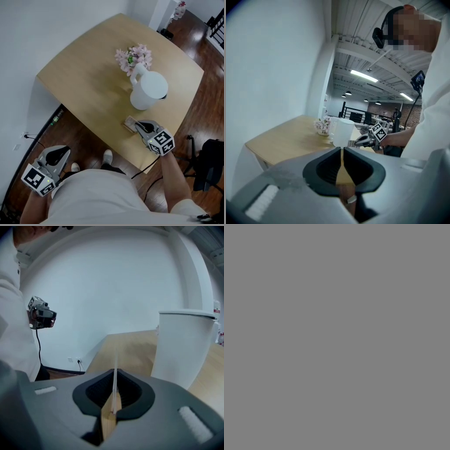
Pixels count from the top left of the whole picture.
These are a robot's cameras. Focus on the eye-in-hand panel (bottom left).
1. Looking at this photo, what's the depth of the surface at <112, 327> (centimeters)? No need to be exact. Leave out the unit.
80
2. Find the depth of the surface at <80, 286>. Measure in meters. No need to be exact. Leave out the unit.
0.66
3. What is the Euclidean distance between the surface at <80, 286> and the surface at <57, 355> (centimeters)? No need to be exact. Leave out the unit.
131
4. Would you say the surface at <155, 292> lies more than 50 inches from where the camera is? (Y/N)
N.
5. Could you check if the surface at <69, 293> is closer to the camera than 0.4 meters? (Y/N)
N.
